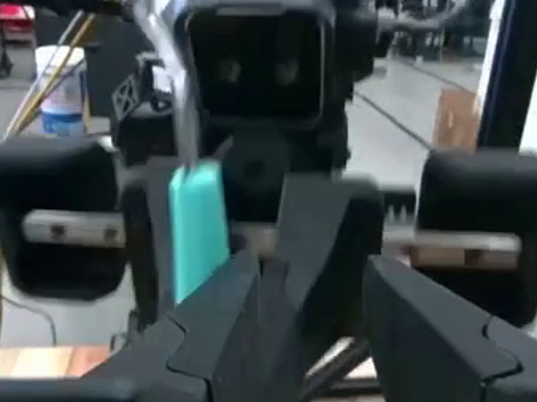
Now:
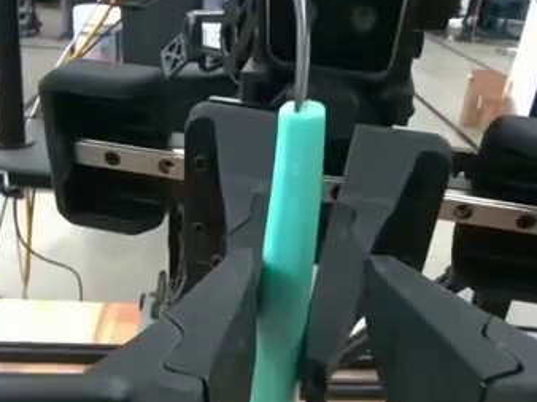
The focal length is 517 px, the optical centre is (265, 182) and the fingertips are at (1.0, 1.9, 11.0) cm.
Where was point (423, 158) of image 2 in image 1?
[354, 203]
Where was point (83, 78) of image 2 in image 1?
[18, 156]
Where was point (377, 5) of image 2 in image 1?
[297, 56]
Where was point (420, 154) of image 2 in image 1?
[350, 200]
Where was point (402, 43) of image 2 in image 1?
[328, 90]
